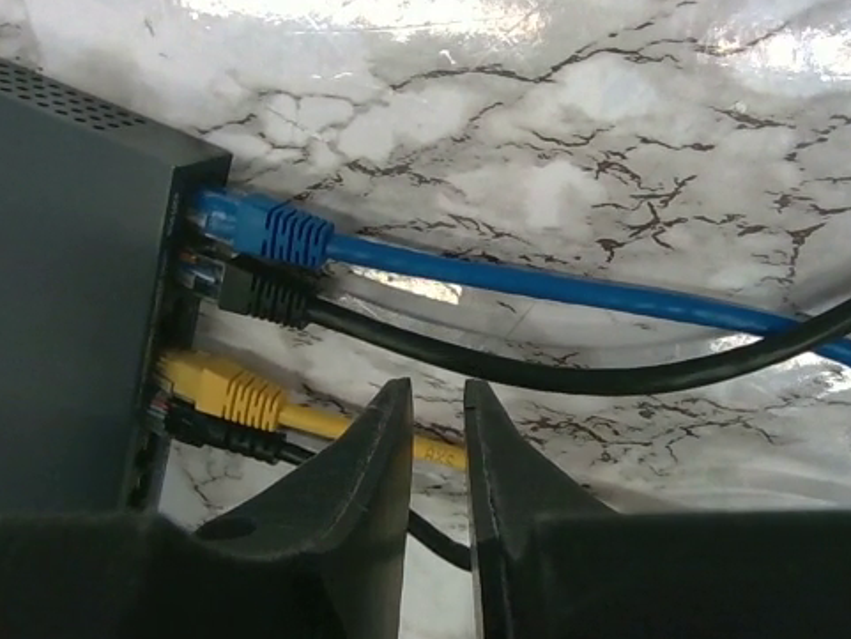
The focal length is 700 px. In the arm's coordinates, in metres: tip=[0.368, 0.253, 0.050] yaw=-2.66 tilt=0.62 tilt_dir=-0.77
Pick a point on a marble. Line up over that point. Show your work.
Marble: at (729, 87)
Spot straight below the gripper: (460, 359)
Gap right in the image ≈ 0.058 m
Gap up in the image ≈ 0.063 m
Image right, in the arm's axes = (cos(yaw), sin(yaw)) = (cos(-2.66), sin(-2.66)) = (-0.886, -0.463)
Image up, in the arm's axes = (-sin(yaw), cos(yaw)) = (0.463, -0.886)
Move = gap right × image right + gap up × image up = 0.058 × (-0.886, -0.463) + 0.063 × (0.463, -0.886) = (-0.022, -0.083) m
Goal = tip + move = (0.368, 0.253) + (-0.022, -0.083) = (0.346, 0.170) m
Distance to move = √((-0.022)² + (-0.083)²) = 0.086 m
Already lined up (within 0.02 m)? 0.086 ≥ 0.02, so no
